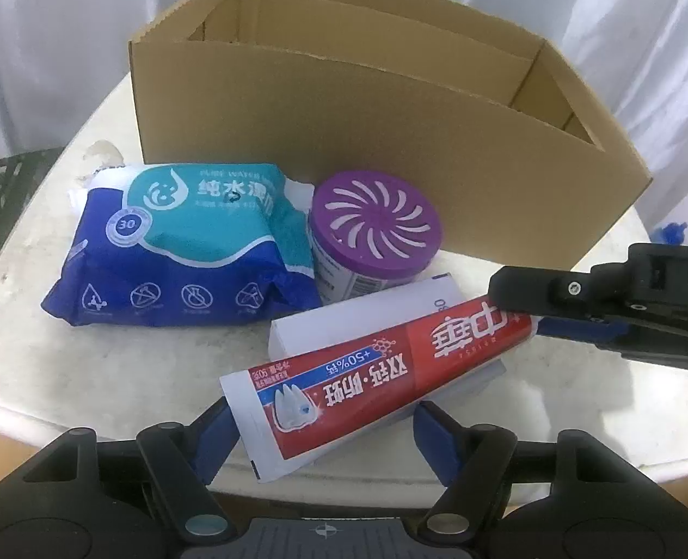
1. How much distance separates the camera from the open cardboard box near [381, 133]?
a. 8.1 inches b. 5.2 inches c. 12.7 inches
a.
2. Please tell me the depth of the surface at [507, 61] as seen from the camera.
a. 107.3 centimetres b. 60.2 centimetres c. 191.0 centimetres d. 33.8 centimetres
d.
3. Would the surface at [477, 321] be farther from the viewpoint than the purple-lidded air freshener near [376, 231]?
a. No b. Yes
a.
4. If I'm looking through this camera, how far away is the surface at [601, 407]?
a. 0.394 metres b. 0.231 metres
b.
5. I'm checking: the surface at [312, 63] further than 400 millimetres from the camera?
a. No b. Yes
a.
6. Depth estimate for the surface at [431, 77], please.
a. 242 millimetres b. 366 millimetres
b.
